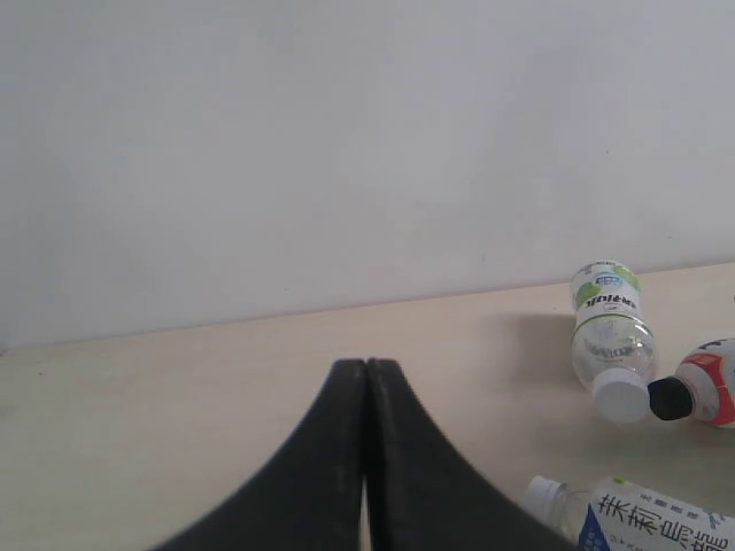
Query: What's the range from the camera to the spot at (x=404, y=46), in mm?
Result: 608 mm.
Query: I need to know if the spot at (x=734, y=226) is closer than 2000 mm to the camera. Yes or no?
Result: Yes.
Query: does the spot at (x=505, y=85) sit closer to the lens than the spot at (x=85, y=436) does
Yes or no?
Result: No.
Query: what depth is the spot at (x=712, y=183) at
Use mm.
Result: 704 mm.
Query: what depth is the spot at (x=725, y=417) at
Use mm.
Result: 427 mm.
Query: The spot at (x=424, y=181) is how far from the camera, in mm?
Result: 671 mm.
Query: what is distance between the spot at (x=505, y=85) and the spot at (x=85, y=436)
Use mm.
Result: 559 mm.
